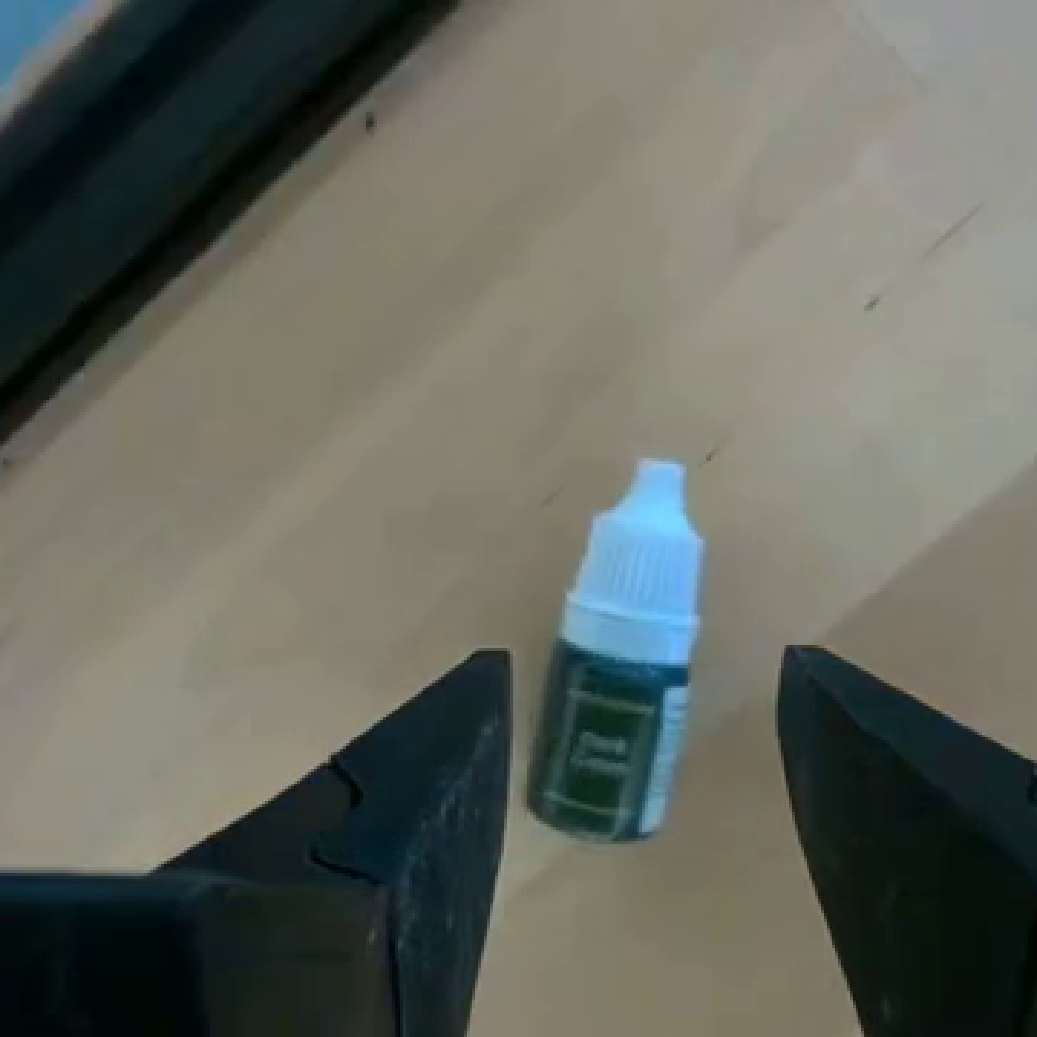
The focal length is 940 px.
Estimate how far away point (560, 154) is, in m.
0.13
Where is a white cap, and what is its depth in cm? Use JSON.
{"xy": [632, 603], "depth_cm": 11.7}
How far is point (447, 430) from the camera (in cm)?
13.1
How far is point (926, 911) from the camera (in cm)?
7.1
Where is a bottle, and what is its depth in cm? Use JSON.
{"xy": [614, 718], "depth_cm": 11.5}
